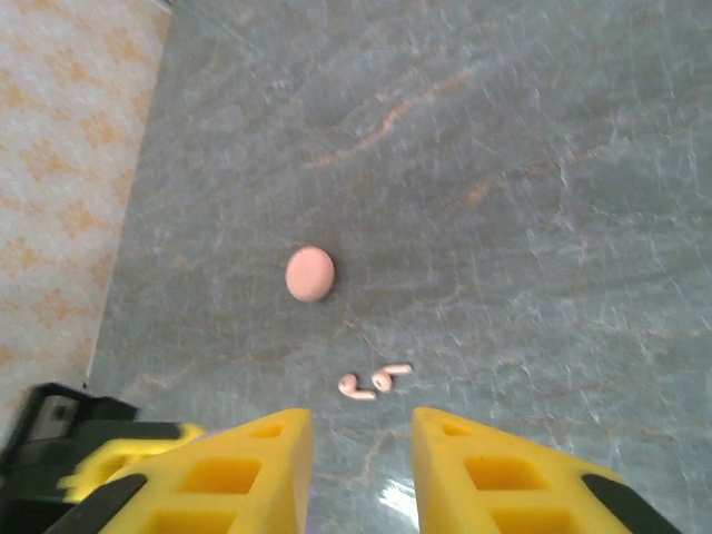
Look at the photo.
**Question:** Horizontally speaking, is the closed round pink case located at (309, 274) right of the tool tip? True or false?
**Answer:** False

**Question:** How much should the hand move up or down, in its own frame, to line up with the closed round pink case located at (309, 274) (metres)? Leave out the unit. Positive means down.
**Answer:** 0.10

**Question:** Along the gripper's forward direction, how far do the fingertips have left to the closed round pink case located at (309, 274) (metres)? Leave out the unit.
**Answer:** 0.27

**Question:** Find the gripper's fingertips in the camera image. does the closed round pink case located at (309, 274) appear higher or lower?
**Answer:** Higher

